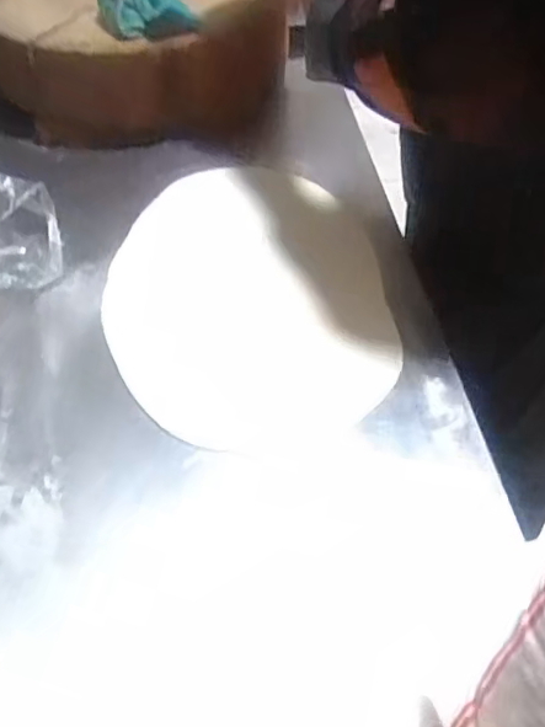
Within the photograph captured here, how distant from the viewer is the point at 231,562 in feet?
1.846

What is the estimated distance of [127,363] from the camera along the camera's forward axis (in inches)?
24.17

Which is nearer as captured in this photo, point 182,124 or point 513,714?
point 513,714

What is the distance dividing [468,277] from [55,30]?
1.809ft

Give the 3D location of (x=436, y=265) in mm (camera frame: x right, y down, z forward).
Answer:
(190, -113, 828)

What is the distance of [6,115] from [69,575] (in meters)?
0.643

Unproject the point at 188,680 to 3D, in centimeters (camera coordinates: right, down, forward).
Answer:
(-6.2, 23.4, 51.2)

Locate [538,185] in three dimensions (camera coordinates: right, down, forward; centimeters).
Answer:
(27.7, -18.5, 74.7)

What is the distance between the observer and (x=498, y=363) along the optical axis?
90.0 centimetres

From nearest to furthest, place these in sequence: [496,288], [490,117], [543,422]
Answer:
[490,117] < [496,288] < [543,422]

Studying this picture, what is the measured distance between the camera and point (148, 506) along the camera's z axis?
0.550 metres

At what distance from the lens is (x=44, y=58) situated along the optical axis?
0.841 m

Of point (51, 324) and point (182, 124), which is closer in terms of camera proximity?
point (51, 324)

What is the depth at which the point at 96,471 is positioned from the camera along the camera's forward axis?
1.797ft

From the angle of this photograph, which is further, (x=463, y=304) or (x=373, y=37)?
(x=463, y=304)

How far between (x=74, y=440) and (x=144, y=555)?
0.349 feet

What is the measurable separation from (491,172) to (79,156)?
470 mm

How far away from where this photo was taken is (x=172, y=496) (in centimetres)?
55.8

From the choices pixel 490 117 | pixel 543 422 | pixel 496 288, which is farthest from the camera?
pixel 543 422

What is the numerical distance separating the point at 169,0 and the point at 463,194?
1.339 feet

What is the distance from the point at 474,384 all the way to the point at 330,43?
19.38 inches

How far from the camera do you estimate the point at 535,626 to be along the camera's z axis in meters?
0.238

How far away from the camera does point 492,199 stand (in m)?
0.765
